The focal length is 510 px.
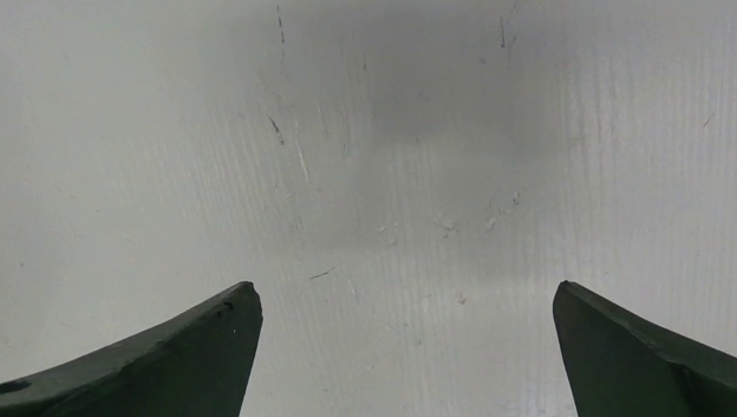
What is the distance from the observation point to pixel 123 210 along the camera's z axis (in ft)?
0.831

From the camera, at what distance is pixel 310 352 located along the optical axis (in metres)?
0.257

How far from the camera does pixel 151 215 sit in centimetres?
25.1

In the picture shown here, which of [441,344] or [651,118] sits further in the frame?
[441,344]

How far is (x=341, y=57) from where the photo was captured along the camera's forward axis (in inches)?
8.19

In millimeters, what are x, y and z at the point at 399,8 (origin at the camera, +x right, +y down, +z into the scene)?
(13, -76, 198)

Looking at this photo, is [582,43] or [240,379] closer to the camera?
[240,379]

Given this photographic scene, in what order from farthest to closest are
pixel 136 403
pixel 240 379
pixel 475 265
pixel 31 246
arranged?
pixel 31 246, pixel 475 265, pixel 240 379, pixel 136 403

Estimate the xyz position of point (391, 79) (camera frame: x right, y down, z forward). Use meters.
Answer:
(0.010, -0.051, 0.206)

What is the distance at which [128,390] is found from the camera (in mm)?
83

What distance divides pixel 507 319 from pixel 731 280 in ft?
0.315

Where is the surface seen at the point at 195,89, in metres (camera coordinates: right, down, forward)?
(-0.073, -0.050, 0.226)

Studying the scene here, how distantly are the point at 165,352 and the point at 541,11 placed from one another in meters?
0.169

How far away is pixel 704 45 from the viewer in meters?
0.178

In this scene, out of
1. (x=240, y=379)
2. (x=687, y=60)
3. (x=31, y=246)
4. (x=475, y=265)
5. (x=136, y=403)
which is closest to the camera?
(x=136, y=403)

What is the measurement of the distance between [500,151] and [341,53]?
7.5cm

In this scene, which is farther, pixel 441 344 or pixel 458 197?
pixel 441 344

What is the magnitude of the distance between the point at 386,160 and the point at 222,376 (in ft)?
0.396

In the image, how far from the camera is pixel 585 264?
212mm

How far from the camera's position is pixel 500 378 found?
238mm

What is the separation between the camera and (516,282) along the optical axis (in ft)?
0.726

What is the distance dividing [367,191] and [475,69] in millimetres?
68

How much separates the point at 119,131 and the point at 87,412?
0.632 ft
